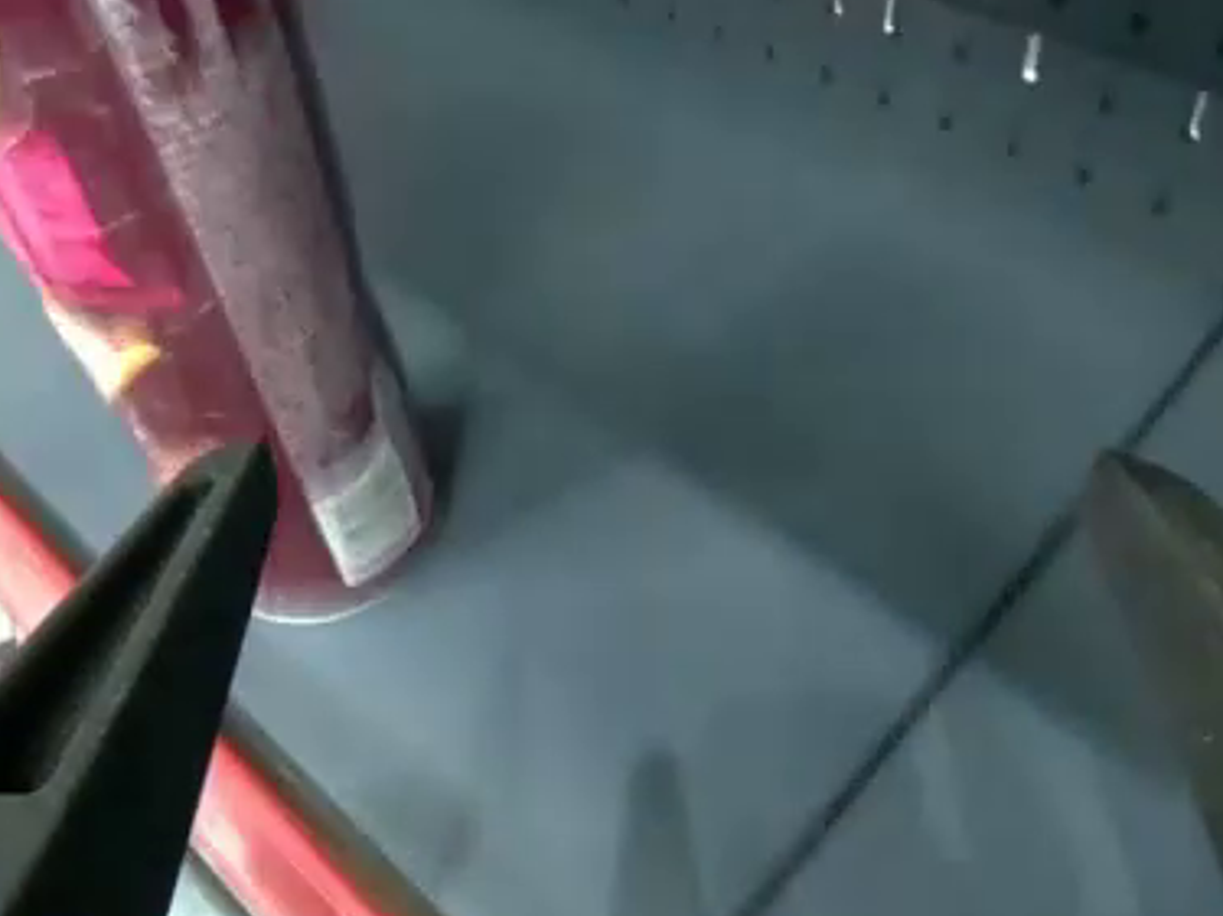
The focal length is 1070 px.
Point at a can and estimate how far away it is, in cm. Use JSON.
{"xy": [89, 40], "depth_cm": 15.7}
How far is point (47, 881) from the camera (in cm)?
7.2
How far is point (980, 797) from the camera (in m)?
0.247
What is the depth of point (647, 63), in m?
0.427
